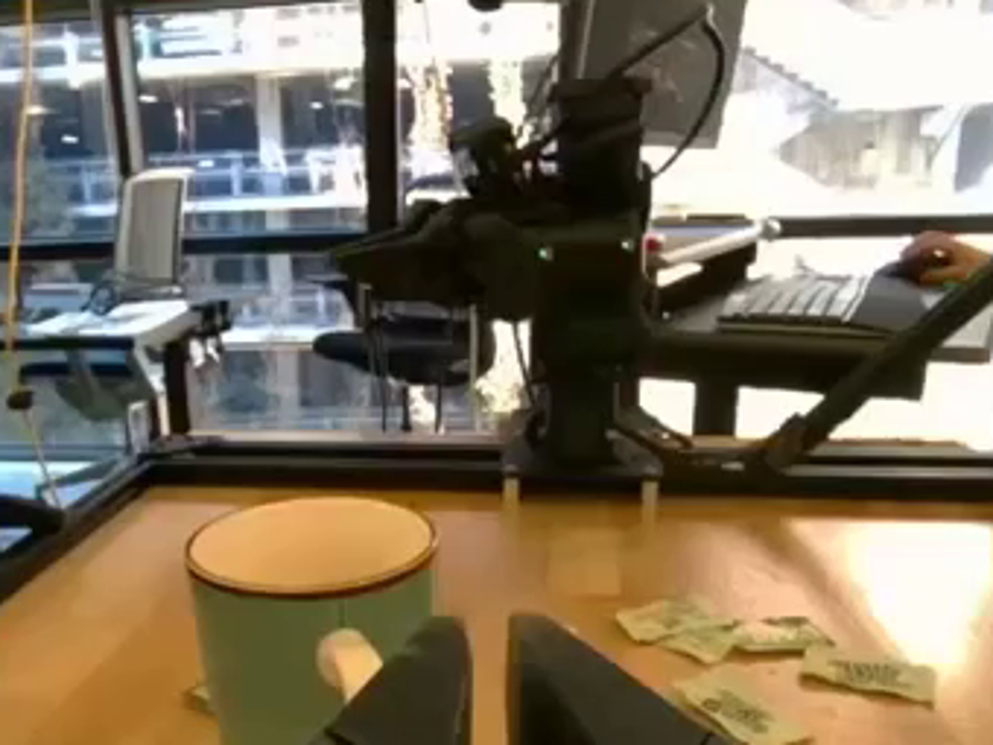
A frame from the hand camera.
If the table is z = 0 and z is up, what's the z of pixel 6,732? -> It's 0.0 in up.
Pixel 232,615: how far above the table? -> Its height is 4.3 in.
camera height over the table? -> The camera is at 10.1 in.
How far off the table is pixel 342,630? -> It's 4.2 in up.
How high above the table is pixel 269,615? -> It's 4.4 in up.
